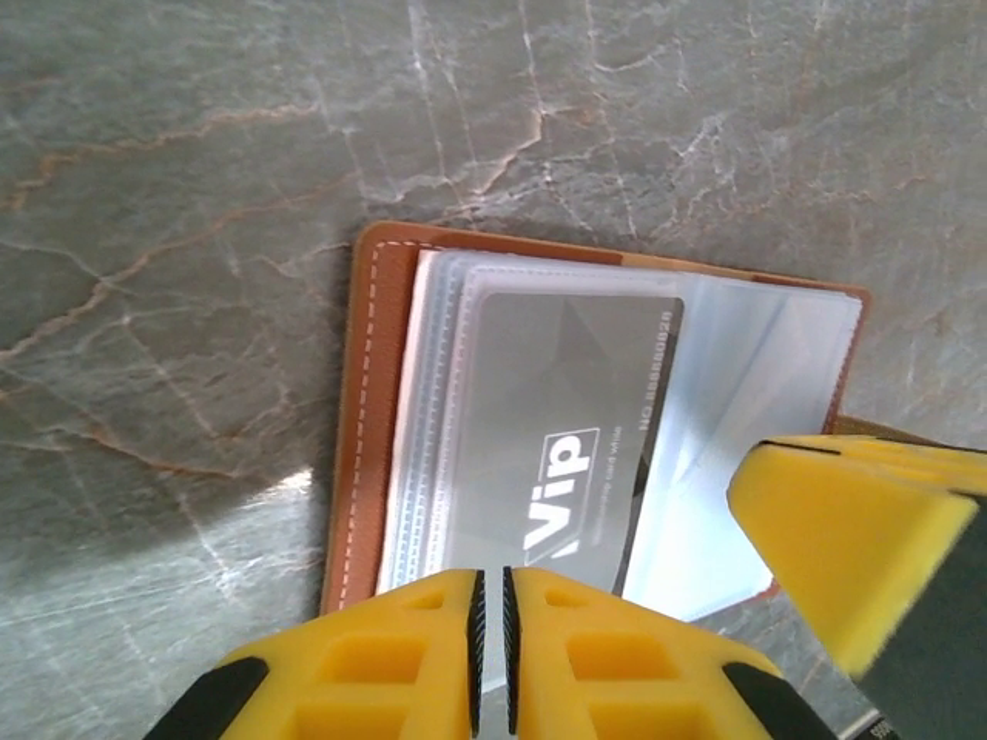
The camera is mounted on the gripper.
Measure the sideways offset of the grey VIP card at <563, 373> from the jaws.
Estimate: 1.3 cm right.
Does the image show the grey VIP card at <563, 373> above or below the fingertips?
The grey VIP card at <563, 373> appears above the fingertips in the image.
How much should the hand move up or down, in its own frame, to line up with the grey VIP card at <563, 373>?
2.0 cm up in the tool frame.
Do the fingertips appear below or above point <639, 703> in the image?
In the image, the fingertips are above point <639, 703>.
